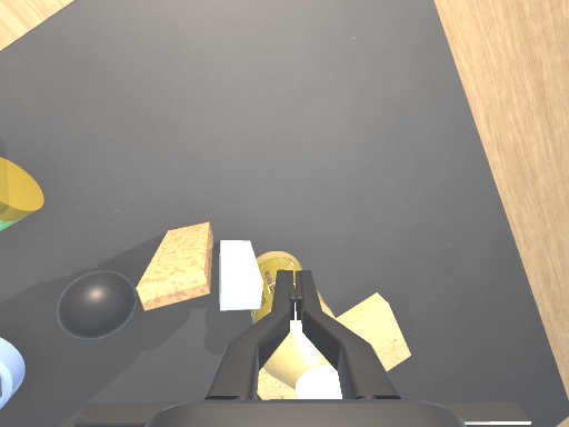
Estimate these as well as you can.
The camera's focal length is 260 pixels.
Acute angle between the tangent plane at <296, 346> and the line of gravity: 33°
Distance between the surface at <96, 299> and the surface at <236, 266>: 113 millimetres
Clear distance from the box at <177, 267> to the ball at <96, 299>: 42 millimetres
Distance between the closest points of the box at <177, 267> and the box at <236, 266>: 8 millimetres
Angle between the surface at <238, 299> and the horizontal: 0°
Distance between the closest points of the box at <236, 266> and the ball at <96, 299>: 77 millimetres
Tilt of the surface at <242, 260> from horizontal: 90°
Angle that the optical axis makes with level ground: 69°
